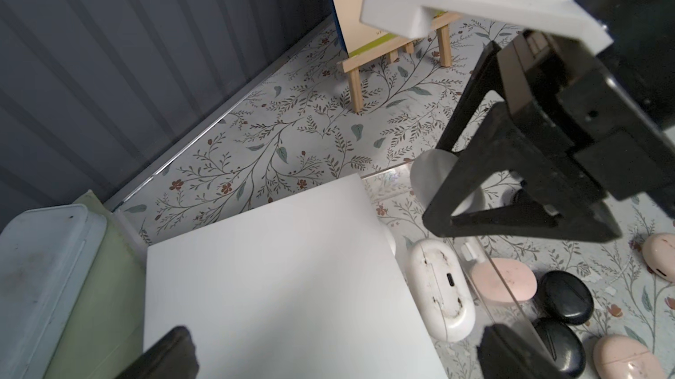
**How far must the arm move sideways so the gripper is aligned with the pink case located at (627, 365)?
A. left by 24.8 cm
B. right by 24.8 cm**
B

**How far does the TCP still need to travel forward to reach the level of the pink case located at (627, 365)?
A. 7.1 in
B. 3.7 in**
B

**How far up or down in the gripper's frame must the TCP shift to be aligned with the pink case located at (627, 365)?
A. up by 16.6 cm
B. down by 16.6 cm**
B

